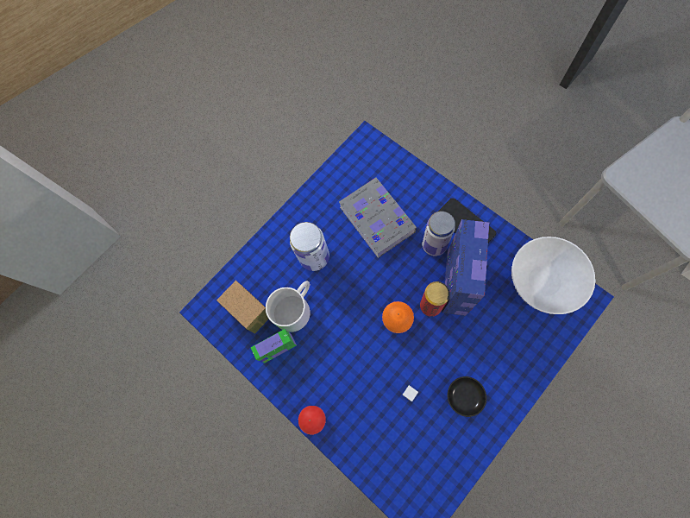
Measured from the camera, the spot at pixel column 271, row 484 is 185.7 centimetres away.
The camera's distance to the spot at pixel column 553, row 484 is greater than its distance to the bowl at column 553, row 275 by 68.2 centimetres.
The range from the camera to the box at column 244, row 307 is 105.5 centimetres.
In this image, the depth of the jar at column 310, row 246 is roughly 101.6 centimetres.
